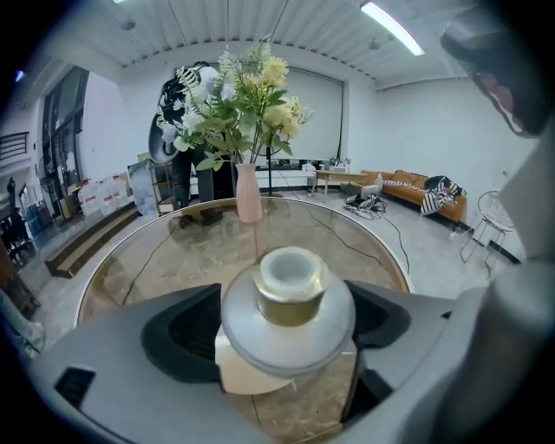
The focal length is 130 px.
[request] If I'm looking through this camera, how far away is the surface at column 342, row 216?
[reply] Approx. 35 cm
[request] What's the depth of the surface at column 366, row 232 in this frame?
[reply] Approx. 27 cm
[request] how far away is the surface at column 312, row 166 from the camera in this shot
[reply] Approx. 262 cm
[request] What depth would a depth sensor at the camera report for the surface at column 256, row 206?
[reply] Approx. 31 cm
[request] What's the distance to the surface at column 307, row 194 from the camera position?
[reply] Approx. 235 cm
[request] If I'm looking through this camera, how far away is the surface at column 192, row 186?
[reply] Approx. 199 cm
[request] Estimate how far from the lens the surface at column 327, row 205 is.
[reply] Approx. 183 cm
